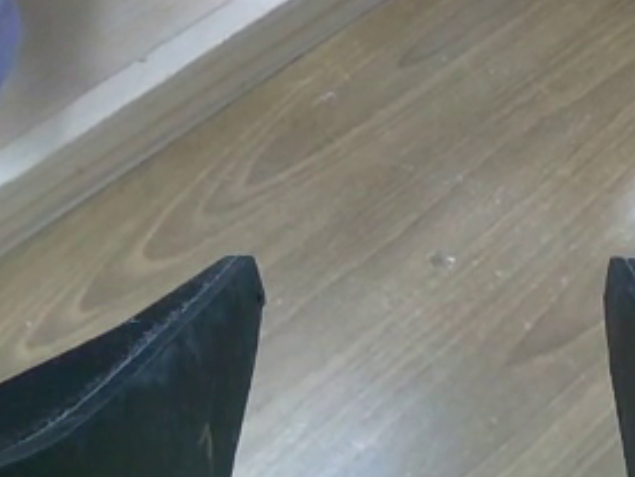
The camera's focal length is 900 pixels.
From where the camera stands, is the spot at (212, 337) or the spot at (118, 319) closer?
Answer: The spot at (212, 337)
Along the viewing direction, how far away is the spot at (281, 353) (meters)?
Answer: Approx. 0.418m
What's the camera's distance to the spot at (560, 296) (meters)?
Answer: Approx. 0.409m
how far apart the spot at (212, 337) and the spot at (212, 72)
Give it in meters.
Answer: Approx. 0.310m
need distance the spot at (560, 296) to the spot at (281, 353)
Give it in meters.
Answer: Approx. 0.129m
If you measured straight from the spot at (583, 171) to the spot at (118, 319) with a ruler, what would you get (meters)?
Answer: Approx. 0.227m
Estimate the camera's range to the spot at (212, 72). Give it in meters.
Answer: Approx. 0.423m
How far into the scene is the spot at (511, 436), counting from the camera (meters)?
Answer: Approx. 0.395m
